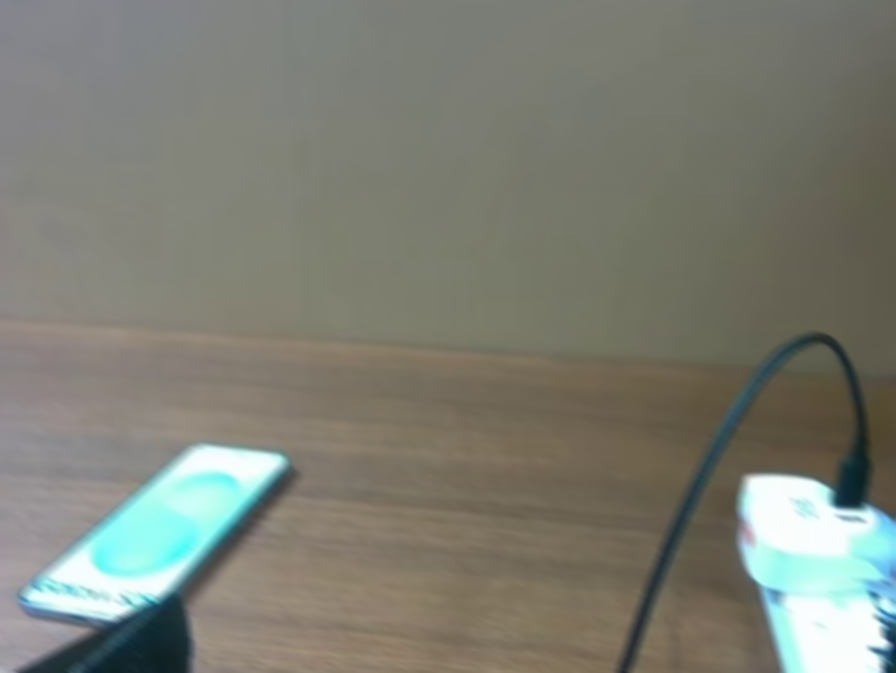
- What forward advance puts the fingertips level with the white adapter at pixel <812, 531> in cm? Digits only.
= 20
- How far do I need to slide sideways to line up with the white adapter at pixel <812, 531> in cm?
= right by 13
